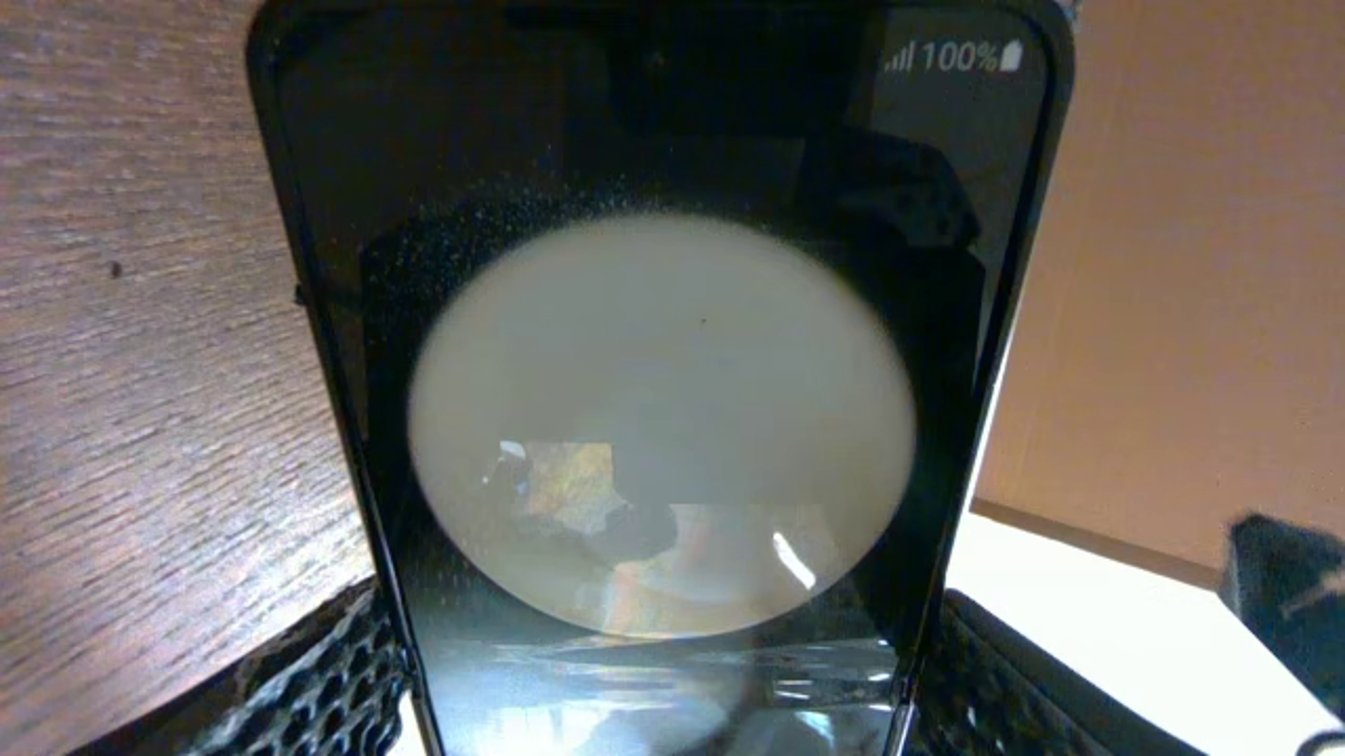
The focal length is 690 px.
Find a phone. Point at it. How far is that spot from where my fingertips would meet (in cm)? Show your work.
Where the fingertips would meet: pixel (666, 621), depth ≈ 9.5 cm
Phone: pixel (660, 213), depth ≈ 6.7 cm
Ahead = object depth − fingertip depth = 6.7 − 9.5 = -2.8 cm
Right of the fingertips ≈ 0.0 cm
Down from the fingertips ≈ -5.0 cm
Straight-line distance = √(ahead² + right² + down²) = √((-2.8)² + 0.0² + (-5.0)²) = 5.7 cm
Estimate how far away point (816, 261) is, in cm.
6.9
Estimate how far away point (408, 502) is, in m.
0.081
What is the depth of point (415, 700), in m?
0.096
